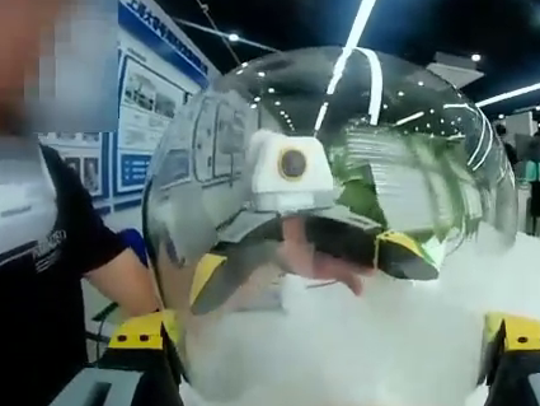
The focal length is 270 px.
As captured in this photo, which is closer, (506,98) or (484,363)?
(484,363)

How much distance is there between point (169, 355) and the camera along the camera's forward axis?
0.267 feet

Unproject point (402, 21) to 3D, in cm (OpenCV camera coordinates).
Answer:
(139.4, -210.5, 230.4)

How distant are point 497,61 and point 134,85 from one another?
423.7 cm

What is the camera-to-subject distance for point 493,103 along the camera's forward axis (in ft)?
10.49

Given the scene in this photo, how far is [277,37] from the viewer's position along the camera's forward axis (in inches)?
124.20

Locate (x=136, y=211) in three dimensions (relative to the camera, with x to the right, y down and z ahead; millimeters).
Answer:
(-1180, 90, 2161)

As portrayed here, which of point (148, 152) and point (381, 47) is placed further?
point (381, 47)

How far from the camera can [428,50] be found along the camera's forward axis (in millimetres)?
2697

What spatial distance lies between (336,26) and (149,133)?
2.40 meters

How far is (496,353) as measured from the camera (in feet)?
0.19

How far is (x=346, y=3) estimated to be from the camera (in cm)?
219.2

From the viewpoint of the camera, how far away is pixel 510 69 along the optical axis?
2248mm

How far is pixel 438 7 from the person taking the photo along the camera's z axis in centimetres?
184.3

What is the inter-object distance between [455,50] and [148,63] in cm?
360.0

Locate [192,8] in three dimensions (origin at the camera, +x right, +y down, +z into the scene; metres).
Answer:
(-1.031, -2.133, 2.409)

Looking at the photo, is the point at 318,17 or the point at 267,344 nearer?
the point at 267,344

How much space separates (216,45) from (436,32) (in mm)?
2957

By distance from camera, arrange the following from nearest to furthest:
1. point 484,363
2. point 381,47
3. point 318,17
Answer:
1. point 484,363
2. point 318,17
3. point 381,47

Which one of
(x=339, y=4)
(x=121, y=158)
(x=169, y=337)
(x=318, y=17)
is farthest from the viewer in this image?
(x=318, y=17)

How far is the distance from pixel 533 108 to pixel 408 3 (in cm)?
334.4

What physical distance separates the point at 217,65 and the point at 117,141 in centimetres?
256.7

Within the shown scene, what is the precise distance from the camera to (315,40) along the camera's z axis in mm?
3071
